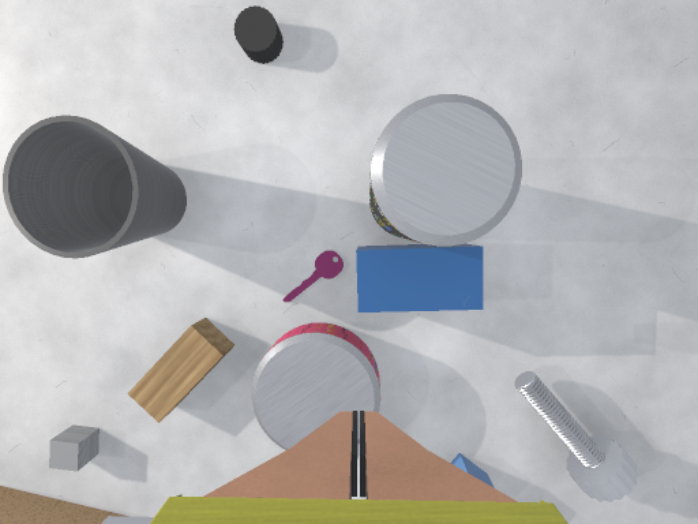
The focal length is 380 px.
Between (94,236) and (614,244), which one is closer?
(94,236)

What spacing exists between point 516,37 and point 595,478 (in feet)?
0.952

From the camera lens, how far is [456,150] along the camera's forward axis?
12.9cm

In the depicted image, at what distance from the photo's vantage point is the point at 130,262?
0.277m

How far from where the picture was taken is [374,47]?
255 mm

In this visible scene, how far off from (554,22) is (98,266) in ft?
1.176

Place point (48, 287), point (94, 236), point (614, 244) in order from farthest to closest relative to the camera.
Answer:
point (48, 287) → point (614, 244) → point (94, 236)

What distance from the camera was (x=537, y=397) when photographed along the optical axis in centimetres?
24.4

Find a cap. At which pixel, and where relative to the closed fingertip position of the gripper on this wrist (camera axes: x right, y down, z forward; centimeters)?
[258, 34], offset (-6.1, -19.6, 12.3)

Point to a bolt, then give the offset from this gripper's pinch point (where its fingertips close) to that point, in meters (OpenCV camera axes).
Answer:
(592, 461), offset (0.156, 0.078, 0.128)

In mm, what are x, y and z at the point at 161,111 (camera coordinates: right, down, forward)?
(-132, -106, 266)

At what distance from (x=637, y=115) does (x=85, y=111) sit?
1.245 ft

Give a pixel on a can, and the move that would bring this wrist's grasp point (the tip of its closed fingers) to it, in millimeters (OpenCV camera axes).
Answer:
(445,171), offset (30, -83, 12)

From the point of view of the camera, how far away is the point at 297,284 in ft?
0.892

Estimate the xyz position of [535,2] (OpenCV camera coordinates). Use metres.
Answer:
(0.122, -0.170, 0.247)

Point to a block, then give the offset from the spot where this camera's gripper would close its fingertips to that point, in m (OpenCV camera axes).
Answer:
(420, 277), offset (0.038, -0.043, 0.097)

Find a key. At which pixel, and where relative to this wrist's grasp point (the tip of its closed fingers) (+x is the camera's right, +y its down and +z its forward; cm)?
[322,270], offset (-2.2, -4.6, 14.9)

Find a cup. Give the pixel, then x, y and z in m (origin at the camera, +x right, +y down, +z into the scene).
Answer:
[87,188], at (-0.169, -0.047, 0.245)

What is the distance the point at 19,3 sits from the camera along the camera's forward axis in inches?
10.41

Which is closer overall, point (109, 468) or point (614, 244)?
point (614, 244)

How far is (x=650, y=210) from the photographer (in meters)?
0.255

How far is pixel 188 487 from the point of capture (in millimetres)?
290

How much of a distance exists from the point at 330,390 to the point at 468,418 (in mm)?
108
